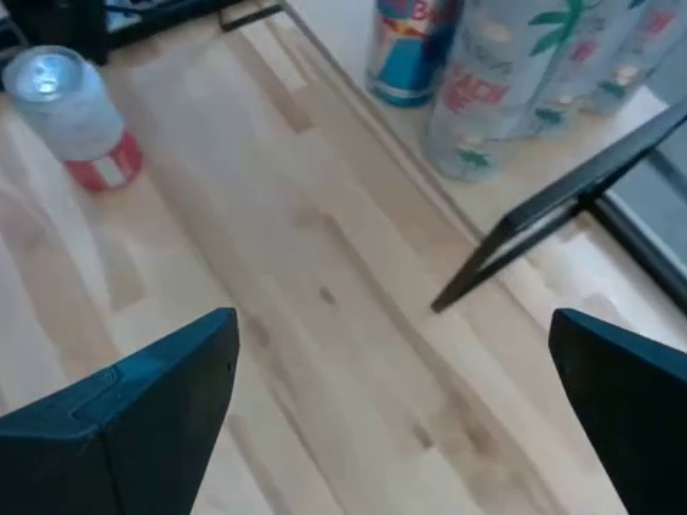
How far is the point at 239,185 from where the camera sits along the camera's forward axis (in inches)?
18.36

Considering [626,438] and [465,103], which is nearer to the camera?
[626,438]

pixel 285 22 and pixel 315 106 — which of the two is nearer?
pixel 315 106

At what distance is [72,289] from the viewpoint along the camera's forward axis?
16.38 inches

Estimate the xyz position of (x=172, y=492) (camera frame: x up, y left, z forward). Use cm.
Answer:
(-3.9, 2.8, 7.8)

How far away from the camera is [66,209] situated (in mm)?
446

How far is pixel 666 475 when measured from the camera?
7.2 cm

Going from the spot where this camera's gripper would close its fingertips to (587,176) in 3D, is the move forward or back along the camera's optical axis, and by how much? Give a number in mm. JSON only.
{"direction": "forward", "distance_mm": 168}

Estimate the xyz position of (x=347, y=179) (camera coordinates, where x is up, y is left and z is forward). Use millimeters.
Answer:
(79, -4, 476)

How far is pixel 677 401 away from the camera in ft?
0.23

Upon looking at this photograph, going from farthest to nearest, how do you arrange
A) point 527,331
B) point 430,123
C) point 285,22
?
point 285,22
point 527,331
point 430,123

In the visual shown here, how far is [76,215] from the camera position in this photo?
1.458ft

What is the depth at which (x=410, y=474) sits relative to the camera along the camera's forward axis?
0.37 metres

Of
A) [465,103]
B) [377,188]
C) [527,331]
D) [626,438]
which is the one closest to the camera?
[626,438]

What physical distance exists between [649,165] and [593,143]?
1548 mm

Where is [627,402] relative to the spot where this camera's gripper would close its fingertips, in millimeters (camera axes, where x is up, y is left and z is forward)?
(-8, -35, -29)

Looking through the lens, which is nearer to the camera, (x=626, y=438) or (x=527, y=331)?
(x=626, y=438)

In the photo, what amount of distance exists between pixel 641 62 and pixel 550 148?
2.91 inches

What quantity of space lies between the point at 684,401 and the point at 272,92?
0.51m

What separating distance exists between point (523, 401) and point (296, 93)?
387 millimetres

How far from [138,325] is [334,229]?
19.3 cm

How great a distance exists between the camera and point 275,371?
1.303 feet

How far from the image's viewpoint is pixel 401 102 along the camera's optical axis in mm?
322

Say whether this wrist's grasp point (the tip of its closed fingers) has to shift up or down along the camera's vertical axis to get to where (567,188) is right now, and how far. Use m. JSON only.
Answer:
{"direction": "up", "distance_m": 0.059}

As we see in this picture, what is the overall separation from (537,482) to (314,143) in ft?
1.23

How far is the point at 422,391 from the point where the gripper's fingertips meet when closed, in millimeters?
308

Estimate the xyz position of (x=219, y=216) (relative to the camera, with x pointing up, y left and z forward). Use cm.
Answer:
(3.9, 11.8, 45.1)
